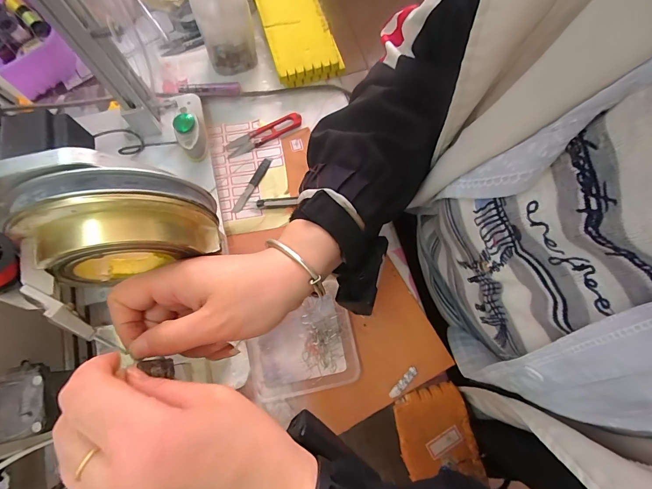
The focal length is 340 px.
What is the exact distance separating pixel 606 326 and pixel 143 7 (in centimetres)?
60.4

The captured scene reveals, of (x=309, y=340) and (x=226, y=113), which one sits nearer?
(x=309, y=340)

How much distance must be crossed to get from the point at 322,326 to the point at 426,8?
0.289 metres

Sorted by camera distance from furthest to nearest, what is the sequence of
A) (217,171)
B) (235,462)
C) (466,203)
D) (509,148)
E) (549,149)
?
(217,171) → (466,203) → (509,148) → (549,149) → (235,462)

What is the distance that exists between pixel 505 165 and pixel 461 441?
26.0cm

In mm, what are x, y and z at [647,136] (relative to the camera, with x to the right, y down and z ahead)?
(154, -51, 161)

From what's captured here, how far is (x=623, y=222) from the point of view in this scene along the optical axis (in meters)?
0.158

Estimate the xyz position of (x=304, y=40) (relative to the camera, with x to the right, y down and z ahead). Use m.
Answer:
(-0.028, -0.265, 0.438)

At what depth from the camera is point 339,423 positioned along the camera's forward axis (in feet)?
1.087

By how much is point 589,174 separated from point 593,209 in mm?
20

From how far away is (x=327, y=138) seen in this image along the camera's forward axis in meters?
0.278

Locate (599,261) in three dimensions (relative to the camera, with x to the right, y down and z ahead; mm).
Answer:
(149, 9, 185)

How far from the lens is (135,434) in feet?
0.472

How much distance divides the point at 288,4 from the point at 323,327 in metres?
0.423

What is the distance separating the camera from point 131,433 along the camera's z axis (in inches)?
5.65

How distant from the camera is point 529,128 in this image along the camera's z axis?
0.192 meters

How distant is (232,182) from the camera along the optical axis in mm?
402

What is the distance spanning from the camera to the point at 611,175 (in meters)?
0.173

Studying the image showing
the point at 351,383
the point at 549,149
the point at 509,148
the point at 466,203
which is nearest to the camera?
the point at 549,149

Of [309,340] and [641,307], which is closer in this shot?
[641,307]

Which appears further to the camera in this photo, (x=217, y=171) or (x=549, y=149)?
(x=217, y=171)

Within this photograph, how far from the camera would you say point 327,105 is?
1.425 feet

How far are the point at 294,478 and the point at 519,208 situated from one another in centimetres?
19.7
